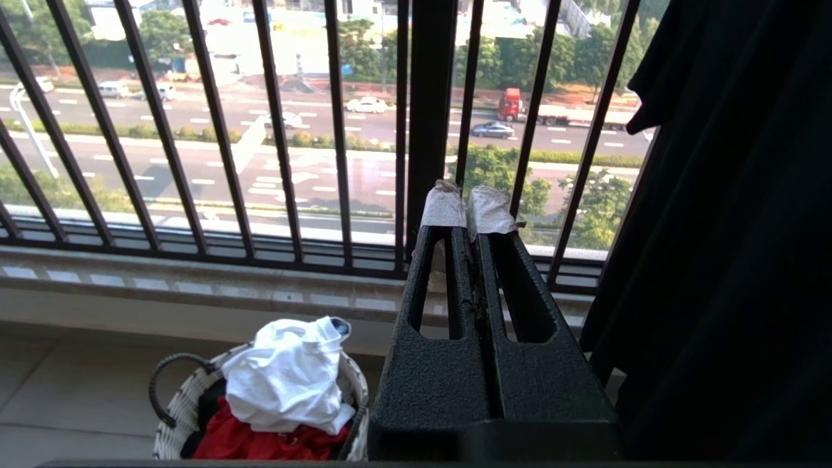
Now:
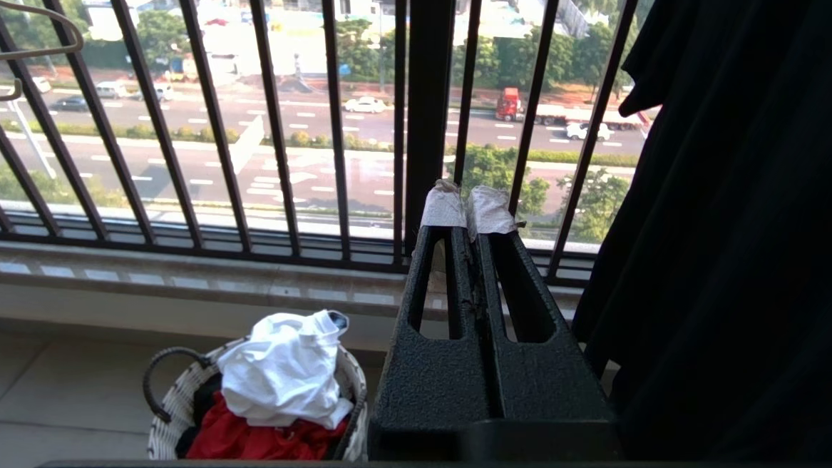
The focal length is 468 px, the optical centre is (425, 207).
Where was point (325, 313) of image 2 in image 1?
[327, 320]
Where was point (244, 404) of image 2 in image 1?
[248, 410]
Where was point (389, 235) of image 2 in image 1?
[391, 240]
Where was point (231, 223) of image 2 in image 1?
[234, 228]
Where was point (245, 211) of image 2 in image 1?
[247, 211]
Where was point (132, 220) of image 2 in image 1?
[137, 225]
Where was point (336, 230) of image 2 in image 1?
[339, 236]
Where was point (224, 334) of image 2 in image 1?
[229, 339]
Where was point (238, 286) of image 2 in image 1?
[242, 291]
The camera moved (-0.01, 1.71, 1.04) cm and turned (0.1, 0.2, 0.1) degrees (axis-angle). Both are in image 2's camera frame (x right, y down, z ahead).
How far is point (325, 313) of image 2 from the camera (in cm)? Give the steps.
Match in image 1: (327, 320)
Lens distortion: small
With the camera's turn undone = (327, 320) rotated by (-0.1, -0.2, -0.1) degrees = (325, 321)
Shift in y = 321 − 313 = 8 px, too small to triangulate
Estimated depth ≈ 93.6 cm
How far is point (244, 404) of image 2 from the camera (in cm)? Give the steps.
Match in image 1: (248, 410)
Lens distortion: small
With the camera's turn undone = (248, 410) rotated by (-0.1, -0.2, -0.1) degrees = (246, 412)
Shift in y = 412 − 404 = 8 px, too small to triangulate
Estimated depth ≈ 78.6 cm
